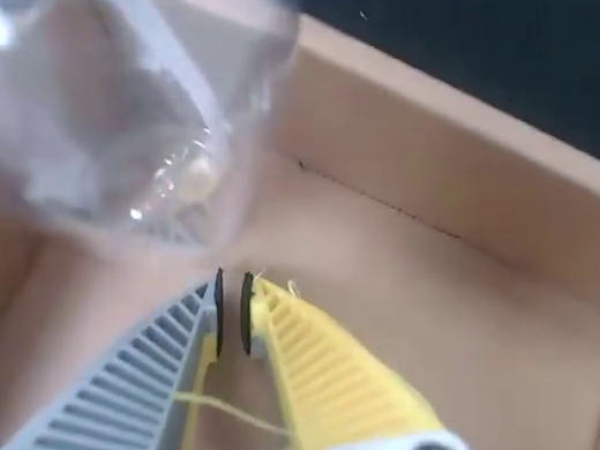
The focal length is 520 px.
depth to point (475,121): 12.3 cm
point (368,426) camera depth: 8.3 cm
lens-to-point (541,157) distance: 12.2 cm
distance camera to point (496,375): 17.3 cm
point (430,224) camera range: 18.2 cm
